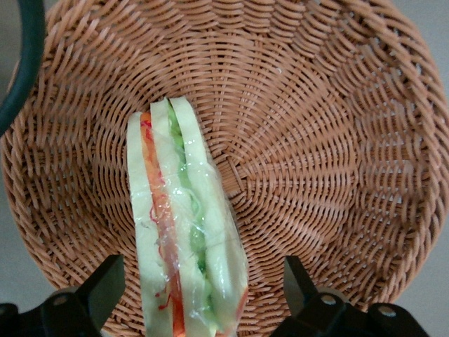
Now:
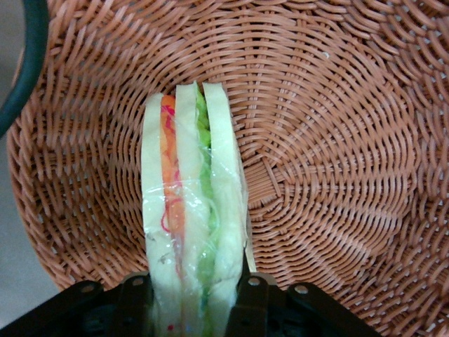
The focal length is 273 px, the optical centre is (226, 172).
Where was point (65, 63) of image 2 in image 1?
[55, 74]
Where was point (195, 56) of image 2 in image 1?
[169, 69]
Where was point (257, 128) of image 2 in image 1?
[223, 131]
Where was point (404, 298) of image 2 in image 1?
[349, 276]
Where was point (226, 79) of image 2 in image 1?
[196, 89]
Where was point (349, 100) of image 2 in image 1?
[299, 108]
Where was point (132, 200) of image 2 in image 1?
[113, 196]
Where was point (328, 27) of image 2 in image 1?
[281, 48]
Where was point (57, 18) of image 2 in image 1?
[49, 37]
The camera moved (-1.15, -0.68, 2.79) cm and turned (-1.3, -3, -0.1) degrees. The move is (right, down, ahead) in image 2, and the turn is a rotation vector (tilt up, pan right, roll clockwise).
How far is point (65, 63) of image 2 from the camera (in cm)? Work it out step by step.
Match in image 1: (55, 74)
Lens distortion: small
Without the rotation = (55, 74) rotated by (1.3, 3, 0.1) degrees = (73, 70)
Disparity in x = 73 - 65 = 8 px, too small to triangulate
Estimated depth: about 15.1 cm
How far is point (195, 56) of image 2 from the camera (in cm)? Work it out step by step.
Match in image 1: (169, 69)
Lens distortion: small
Without the rotation = (169, 69) rotated by (1.3, 3, 0.1) degrees = (184, 63)
Disparity in x = 184 - 195 = -11 px
Pixels from centre = 184 - 226 = -42 px
Depth = (focal length * move right - pixels from centre * move ahead) / disparity = (273 * (-1.15) - (-42) * 2.79) / (-11) = (-313.95 - (-117.18)) / (-11) = -196.77 / (-11) = 17.9 cm
